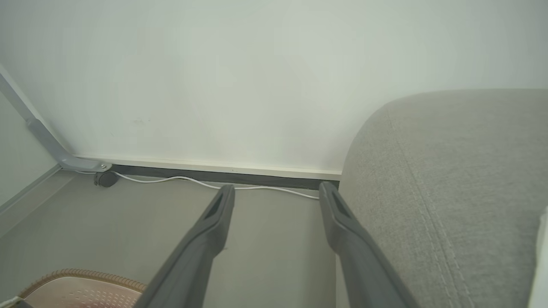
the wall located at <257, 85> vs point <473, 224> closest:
point <473, 224>
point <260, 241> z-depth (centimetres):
53.6
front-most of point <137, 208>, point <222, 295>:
point <222, 295>
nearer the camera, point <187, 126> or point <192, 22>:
point <192, 22>
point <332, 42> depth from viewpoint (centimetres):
39.5
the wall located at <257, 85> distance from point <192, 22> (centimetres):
17.4
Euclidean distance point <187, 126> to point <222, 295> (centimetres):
44.5
